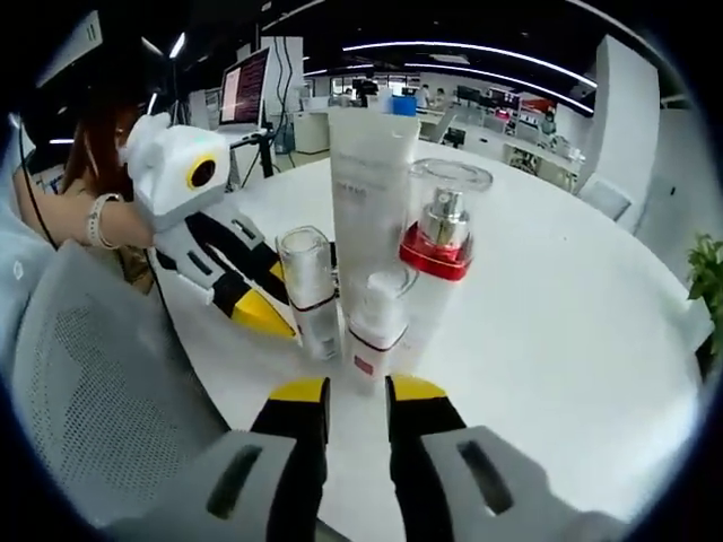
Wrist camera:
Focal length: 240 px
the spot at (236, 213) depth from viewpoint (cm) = 19
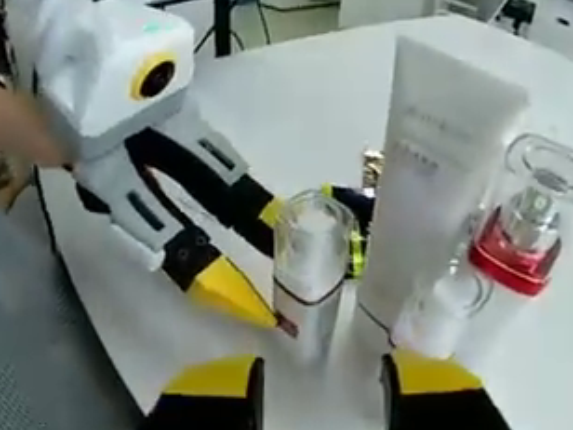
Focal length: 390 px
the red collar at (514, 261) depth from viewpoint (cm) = 13
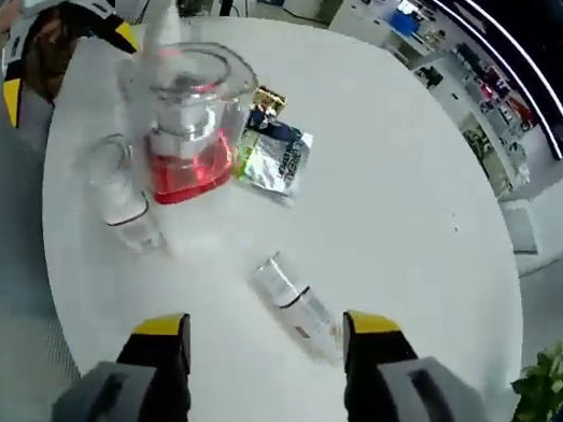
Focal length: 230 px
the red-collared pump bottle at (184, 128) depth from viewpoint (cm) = 6
